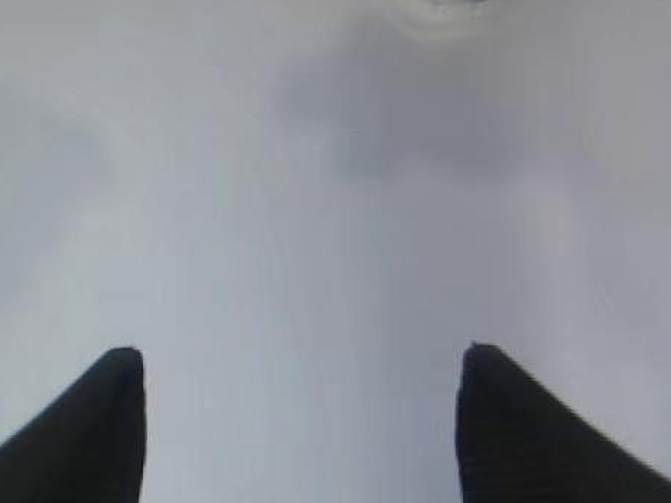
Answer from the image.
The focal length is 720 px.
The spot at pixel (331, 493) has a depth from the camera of 0.280 metres.
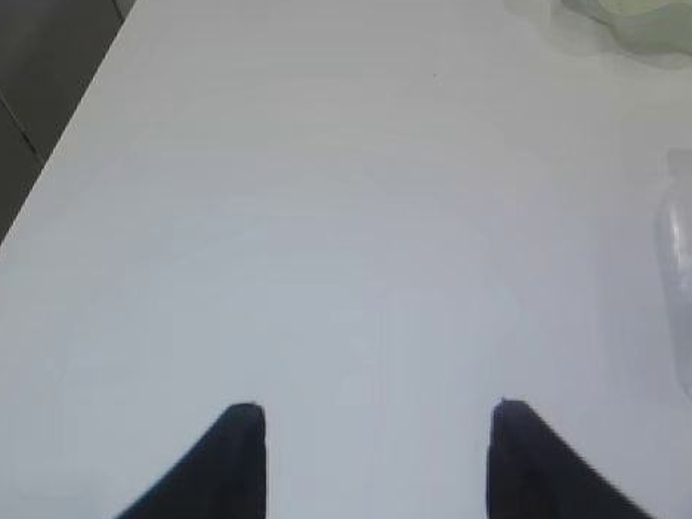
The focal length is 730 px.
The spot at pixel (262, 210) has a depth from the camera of 0.472 metres.
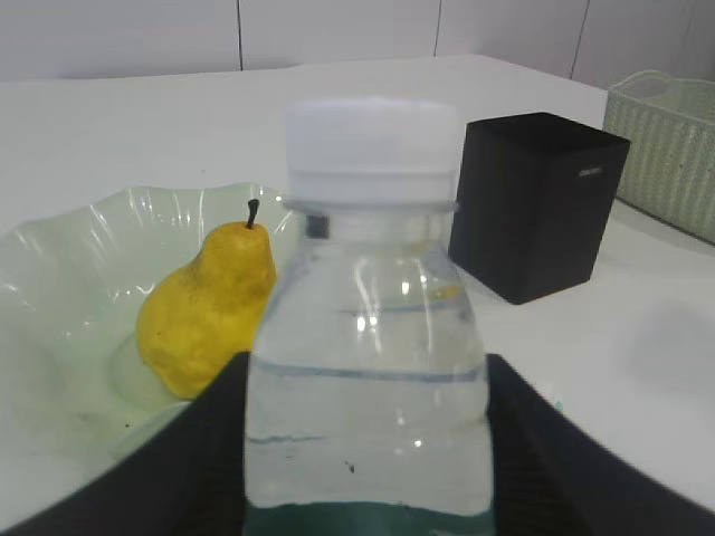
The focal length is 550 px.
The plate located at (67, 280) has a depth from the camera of 0.307 metres.
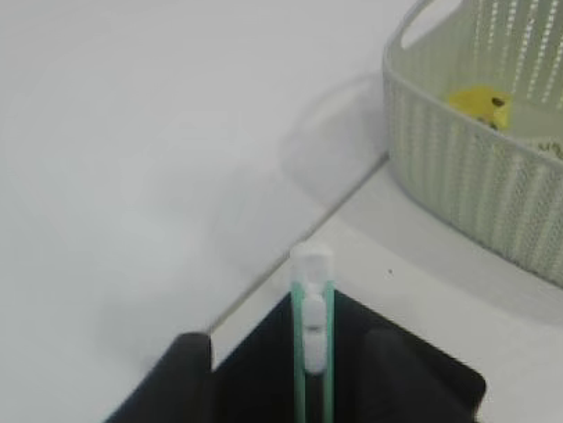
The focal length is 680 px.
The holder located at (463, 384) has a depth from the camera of 0.230 metres.
